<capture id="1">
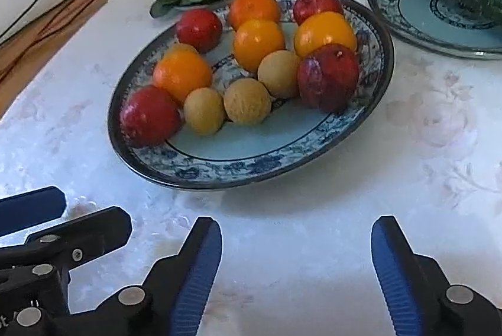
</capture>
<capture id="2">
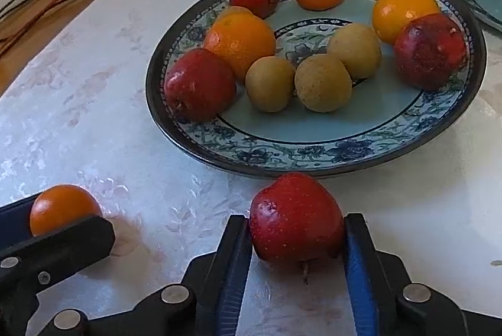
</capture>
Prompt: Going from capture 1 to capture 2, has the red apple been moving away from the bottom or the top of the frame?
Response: The top

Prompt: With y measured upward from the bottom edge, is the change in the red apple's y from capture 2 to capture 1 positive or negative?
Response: Positive

